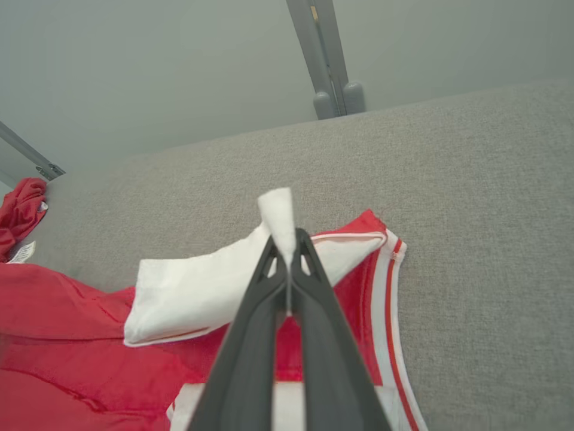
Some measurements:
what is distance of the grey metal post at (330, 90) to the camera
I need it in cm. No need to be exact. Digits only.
64
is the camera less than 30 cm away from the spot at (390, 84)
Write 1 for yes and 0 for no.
0
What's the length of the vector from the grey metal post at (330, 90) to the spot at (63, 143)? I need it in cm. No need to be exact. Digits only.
86
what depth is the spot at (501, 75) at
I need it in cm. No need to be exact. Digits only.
54
